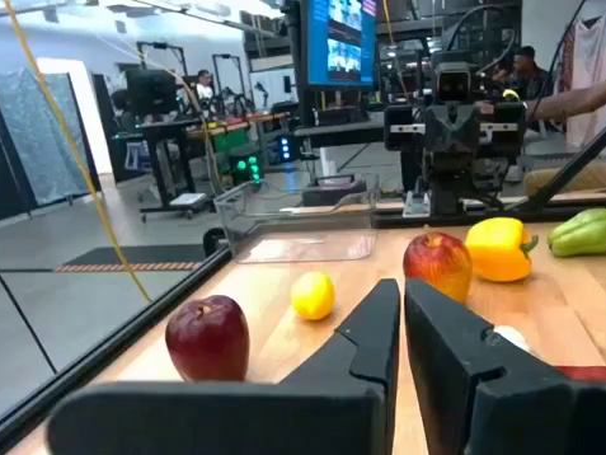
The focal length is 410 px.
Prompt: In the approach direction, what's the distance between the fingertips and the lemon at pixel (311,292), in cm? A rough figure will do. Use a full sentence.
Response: The axial distance from the jaws to the lemon at pixel (311,292) is 32 cm.

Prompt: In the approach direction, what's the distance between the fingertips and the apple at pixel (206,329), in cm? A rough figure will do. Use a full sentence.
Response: The axial distance from the jaws to the apple at pixel (206,329) is 20 cm.

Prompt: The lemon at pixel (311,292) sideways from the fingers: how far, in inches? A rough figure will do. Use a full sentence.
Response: In the left-right direction, the lemon at pixel (311,292) is displaced from the claw by 3 in left.

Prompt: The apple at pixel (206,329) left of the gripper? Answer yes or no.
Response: Yes

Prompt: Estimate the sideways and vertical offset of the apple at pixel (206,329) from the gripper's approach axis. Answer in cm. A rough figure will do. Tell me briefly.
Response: Go 14 cm left and 14 cm down.

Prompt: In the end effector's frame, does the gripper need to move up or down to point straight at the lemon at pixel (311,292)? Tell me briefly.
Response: Move the gripper down.

